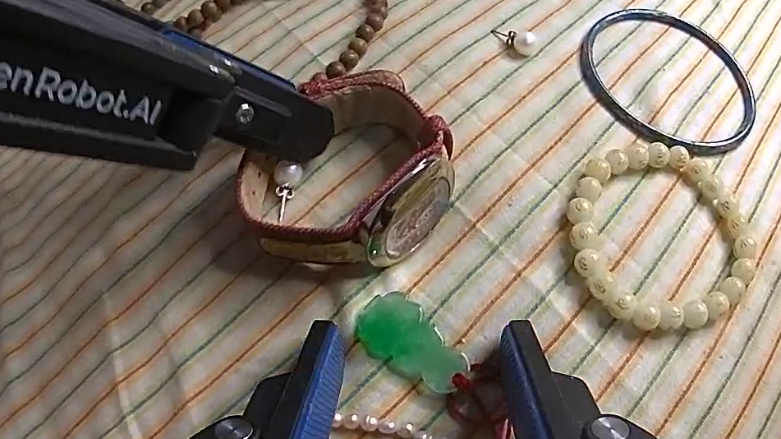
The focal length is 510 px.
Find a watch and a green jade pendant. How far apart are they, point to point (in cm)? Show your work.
Watch: pixel (411, 201), depth ≈ 12.5 cm
Green jade pendant: pixel (392, 330), depth ≈ 12.3 cm
Difference in the image plane ≈ 3.3 cm
Depth difference = 12.5 - 12.3 = 0.2 cm
Total distance = √(difference in the image plane² + depth difference²) = √(3.3² + 0.2²) = 3.3 cm
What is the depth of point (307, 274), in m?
0.13
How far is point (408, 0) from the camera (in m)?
0.18
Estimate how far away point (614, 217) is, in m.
0.14
